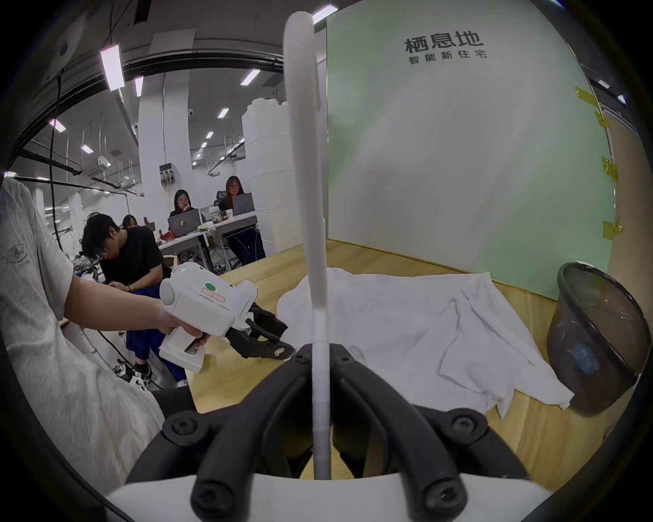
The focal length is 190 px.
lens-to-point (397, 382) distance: 10in
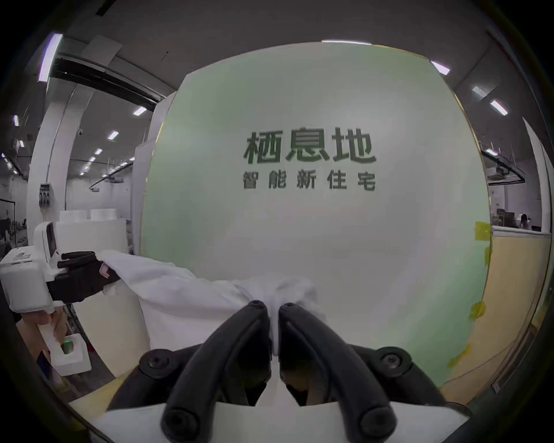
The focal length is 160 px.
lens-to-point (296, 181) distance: 13in
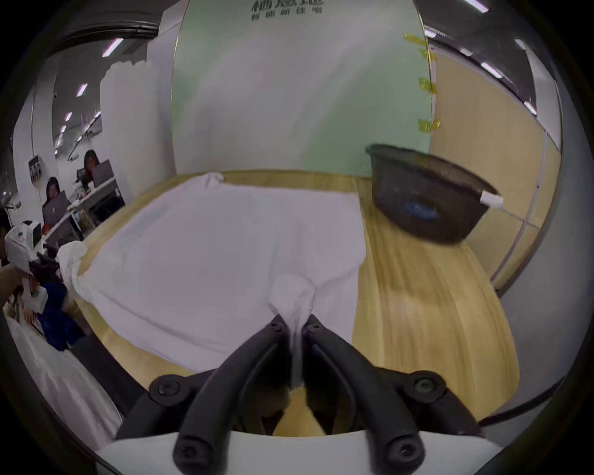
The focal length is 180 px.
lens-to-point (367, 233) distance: 13in
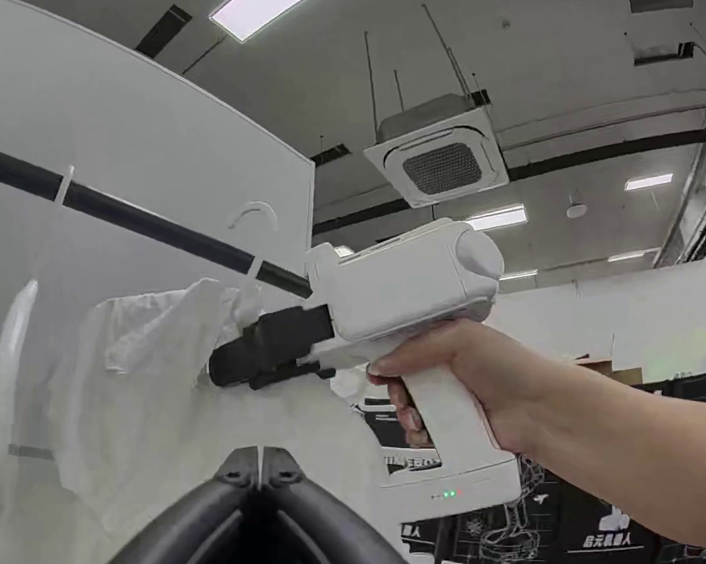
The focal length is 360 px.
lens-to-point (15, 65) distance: 13in
